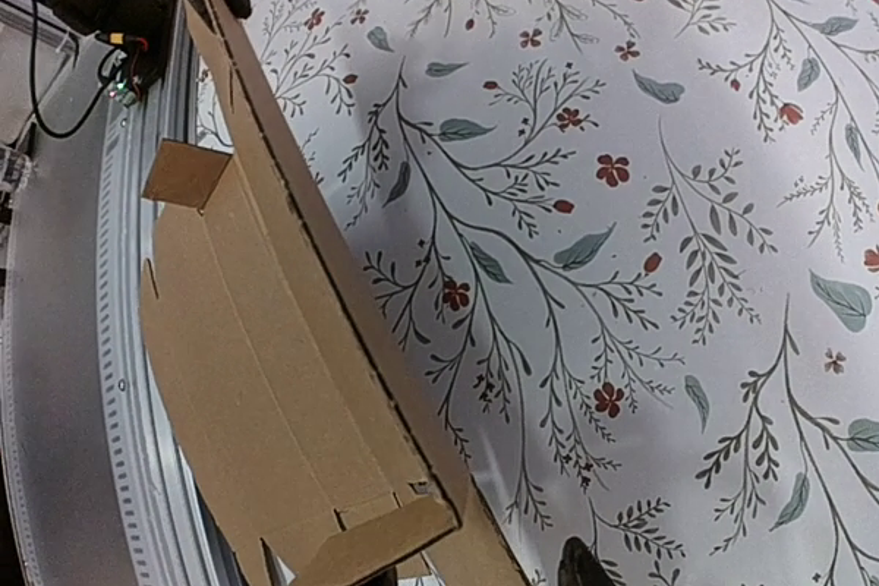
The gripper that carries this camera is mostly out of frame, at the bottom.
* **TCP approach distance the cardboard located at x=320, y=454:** 108 mm
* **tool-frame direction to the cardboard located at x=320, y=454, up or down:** down
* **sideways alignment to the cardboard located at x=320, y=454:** left by 71 mm
